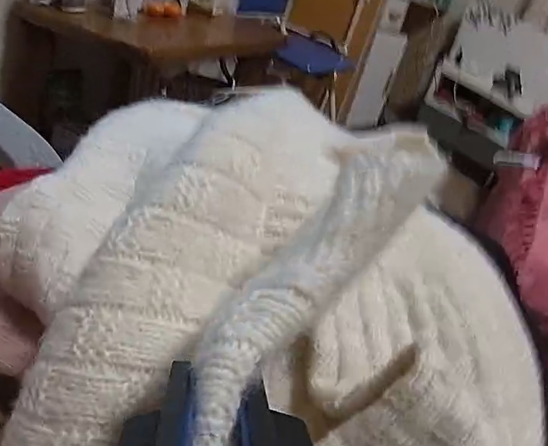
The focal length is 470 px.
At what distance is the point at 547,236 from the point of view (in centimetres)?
86.7

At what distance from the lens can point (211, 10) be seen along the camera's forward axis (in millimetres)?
1213

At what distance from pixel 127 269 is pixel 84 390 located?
41 mm

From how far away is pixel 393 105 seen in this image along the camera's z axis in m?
2.619

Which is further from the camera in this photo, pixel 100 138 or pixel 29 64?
pixel 29 64

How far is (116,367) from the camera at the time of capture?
0.419 feet

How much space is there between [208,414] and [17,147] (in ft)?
1.788

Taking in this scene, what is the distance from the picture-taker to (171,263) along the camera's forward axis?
0.481 feet

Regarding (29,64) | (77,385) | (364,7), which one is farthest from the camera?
(364,7)

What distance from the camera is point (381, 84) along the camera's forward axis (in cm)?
228.3

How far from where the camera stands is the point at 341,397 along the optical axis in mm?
151

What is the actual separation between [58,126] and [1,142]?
750 mm

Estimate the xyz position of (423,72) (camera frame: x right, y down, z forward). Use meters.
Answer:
(0.888, -0.871, 2.561)

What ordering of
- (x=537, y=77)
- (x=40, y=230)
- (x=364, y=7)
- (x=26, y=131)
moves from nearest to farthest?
(x=40, y=230) → (x=26, y=131) → (x=364, y=7) → (x=537, y=77)

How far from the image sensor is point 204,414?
103mm

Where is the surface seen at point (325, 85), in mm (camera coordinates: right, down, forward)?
(230, -591, 1977)

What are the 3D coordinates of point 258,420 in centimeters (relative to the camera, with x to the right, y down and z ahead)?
(-0.3, 4.1, 9.3)

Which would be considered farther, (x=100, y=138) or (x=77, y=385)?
(x=100, y=138)

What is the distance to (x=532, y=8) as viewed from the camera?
2.135m

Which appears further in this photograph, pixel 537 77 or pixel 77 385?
pixel 537 77

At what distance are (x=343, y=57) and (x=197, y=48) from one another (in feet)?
3.492

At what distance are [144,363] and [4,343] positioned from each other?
152 millimetres

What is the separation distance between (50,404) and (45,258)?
89mm
